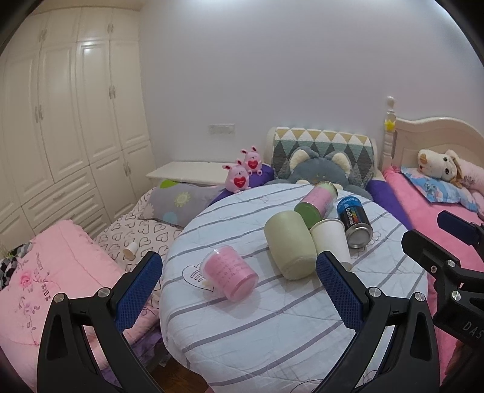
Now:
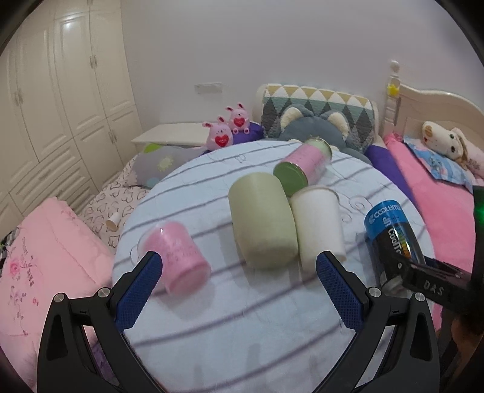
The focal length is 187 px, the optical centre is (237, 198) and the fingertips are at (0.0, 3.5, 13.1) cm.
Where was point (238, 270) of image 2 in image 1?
[275, 281]
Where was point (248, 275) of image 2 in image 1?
[283, 284]
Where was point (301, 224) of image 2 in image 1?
[319, 246]
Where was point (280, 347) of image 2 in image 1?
[312, 332]
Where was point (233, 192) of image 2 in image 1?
[268, 225]
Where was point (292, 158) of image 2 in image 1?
[308, 199]
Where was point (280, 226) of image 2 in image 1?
[305, 248]
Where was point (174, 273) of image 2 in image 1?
[235, 282]
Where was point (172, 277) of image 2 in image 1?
[234, 284]
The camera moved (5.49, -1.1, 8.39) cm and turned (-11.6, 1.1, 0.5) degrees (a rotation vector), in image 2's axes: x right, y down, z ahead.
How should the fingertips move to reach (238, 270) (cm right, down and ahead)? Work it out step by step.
Same point in image 1: (275, 281)
Lens distortion: too large to triangulate
Estimated depth ~ 21.1 cm
Right of the camera ~ 0.1 cm
Down from the camera ~ 8.6 cm
From the fingertips = (right, down, depth) - fingertips = (0.1, 8.6, 21.1) - (0.0, 3.5, 13.1) = (0.1, 5.1, 8.0) cm
Between the fingers? no
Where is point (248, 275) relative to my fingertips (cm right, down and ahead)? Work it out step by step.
Same point in image 1: (283, 284)
Lens distortion: too large to triangulate
Estimated depth ~ 20.5 cm
Right of the camera ~ 1.2 cm
Down from the camera ~ 9.0 cm
From the fingertips = (right, down, depth) - fingertips = (1.2, 9.0, 20.5) - (0.0, 3.5, 13.1) = (1.2, 5.5, 7.4) cm
Between the fingers? no
